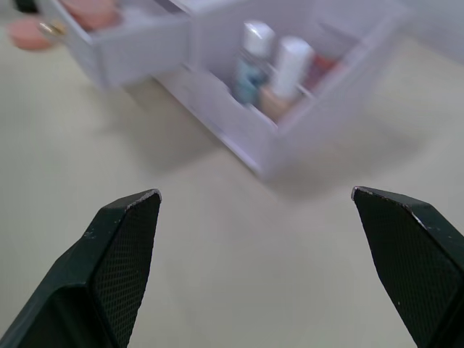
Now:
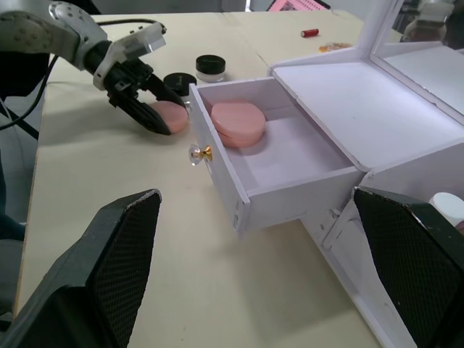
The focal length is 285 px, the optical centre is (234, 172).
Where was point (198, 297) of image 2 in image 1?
[89, 167]
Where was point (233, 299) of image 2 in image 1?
[122, 161]
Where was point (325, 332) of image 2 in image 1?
[202, 166]
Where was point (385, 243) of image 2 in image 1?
on the gripper
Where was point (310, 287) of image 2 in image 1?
[187, 141]
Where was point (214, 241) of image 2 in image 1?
[97, 126]
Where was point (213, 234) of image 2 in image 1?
[96, 121]
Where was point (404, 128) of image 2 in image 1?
out of view
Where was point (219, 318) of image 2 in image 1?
[110, 176]
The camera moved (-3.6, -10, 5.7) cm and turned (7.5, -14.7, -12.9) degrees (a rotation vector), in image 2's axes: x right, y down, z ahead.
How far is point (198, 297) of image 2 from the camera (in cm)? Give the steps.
Same point in image 1: (89, 167)
Lens distortion: small
Without the rotation = (89, 167) rotated by (-7.5, 14.7, 12.9) degrees = (172, 181)
Parallax in y = 181 - 297 = -116 px
Pixels from centre = 181 - 172 = 9 px
Depth = (focal length * move down - pixels from centre * move ahead) / parallax = (285 * (-10) - 9 * 5.7) / (-116) = (-2850 - 51.3) / (-116) = -2901.3 / (-116) = 25.0 cm
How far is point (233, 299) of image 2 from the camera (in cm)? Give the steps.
Same point in image 1: (122, 161)
Lens distortion: small
Without the rotation = (122, 161) rotated by (-7.5, 14.7, 12.9) degrees = (201, 182)
Parallax in y = 182 - 299 = -117 px
Pixels from centre = 182 - 172 = 10 px
Depth = (focal length * move down - pixels from centre * move ahead) / parallax = (285 * (-10) - 10 * 5.7) / (-117) = (-2850 - 57) / (-117) = -2907 / (-117) = 24.8 cm
